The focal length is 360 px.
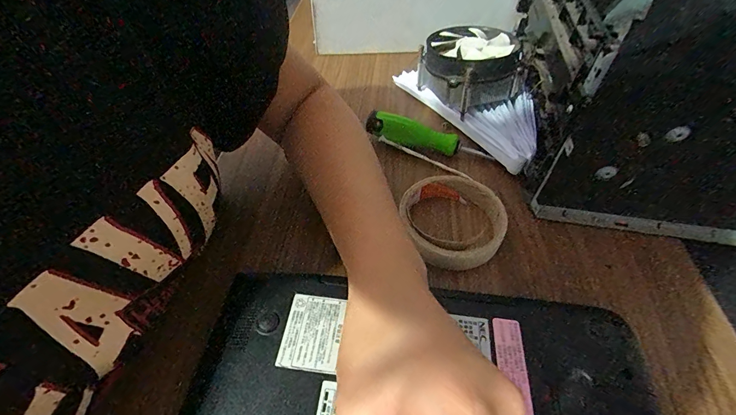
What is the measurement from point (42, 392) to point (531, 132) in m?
0.39

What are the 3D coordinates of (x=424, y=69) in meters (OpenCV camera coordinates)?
(0.064, -0.156, 0.405)

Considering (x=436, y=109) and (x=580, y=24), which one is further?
(x=436, y=109)

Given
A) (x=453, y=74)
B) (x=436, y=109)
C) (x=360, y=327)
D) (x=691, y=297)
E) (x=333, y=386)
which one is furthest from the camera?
(x=436, y=109)

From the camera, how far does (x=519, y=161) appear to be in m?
0.34

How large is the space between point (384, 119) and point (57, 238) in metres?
0.29

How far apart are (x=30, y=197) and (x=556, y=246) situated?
40.6cm

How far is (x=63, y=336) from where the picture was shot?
0.16 metres

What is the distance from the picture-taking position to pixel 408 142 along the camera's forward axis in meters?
0.37

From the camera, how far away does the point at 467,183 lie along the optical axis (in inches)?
12.72

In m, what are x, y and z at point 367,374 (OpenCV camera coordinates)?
(0.000, 0.064, 0.136)

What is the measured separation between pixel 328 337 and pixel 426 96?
1.005 feet

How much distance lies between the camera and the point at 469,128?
376mm

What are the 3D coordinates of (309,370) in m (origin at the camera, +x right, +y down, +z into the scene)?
(-0.034, 0.093, 0.203)

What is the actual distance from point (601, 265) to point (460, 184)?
13.1 cm

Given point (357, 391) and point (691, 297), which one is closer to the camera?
point (357, 391)

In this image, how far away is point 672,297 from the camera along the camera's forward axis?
273 millimetres

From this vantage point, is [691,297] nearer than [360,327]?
No

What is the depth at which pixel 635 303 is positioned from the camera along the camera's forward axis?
0.27 m

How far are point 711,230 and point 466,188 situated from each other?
20.6 centimetres

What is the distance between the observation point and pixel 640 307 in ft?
0.88

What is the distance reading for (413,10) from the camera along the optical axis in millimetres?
506

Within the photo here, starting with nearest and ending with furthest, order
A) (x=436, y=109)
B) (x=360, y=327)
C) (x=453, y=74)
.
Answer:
(x=360, y=327) < (x=453, y=74) < (x=436, y=109)
